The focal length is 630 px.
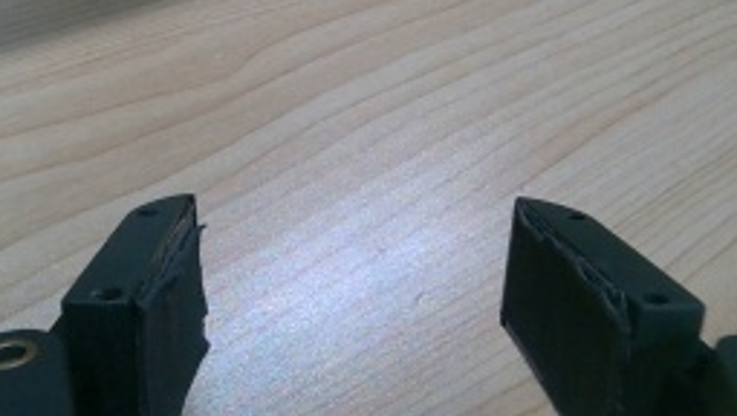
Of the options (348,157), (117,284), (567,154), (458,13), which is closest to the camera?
(117,284)

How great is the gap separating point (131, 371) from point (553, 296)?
6.1 centimetres

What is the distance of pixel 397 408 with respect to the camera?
5.28 inches

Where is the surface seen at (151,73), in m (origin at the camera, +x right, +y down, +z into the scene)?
(-0.059, -0.036, 0.168)

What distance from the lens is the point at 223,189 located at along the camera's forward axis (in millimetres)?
154

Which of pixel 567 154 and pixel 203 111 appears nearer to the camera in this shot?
pixel 203 111

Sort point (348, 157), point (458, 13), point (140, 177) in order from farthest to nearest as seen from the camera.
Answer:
1. point (458, 13)
2. point (348, 157)
3. point (140, 177)

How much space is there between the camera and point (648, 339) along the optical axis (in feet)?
0.25

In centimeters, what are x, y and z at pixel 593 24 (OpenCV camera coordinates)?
(7.8, -6.4, 23.3)

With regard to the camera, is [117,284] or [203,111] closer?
[117,284]

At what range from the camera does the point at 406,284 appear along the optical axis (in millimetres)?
152

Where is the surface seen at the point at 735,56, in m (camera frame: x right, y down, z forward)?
(0.133, -0.055, 0.245)

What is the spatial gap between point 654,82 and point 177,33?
0.16 m

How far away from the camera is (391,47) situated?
0.652 feet

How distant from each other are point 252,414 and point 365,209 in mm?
60

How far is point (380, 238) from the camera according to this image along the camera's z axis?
0.518 ft

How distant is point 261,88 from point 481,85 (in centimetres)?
6.9

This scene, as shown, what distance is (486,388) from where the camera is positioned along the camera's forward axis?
5.62 inches

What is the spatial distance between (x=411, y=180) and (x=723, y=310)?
0.09 meters

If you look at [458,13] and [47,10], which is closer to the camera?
[47,10]

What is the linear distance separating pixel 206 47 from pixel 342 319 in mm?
89

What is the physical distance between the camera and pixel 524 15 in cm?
22.5

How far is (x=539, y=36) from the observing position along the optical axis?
221mm
